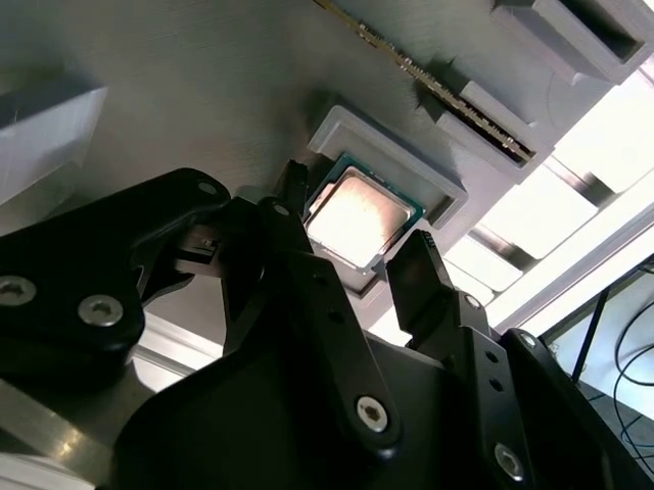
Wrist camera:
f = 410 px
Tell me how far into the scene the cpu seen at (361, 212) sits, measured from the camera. Seen from the camera, the cpu seen at (361, 212) lies at a depth of 14.5 cm.
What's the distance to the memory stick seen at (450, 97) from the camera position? From where the picture was taken, the memory stick seen at (450, 97) is about 10.9 cm away.
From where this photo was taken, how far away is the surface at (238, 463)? The estimated depth of the surface at (238, 463) from the camera is 5.6 cm.
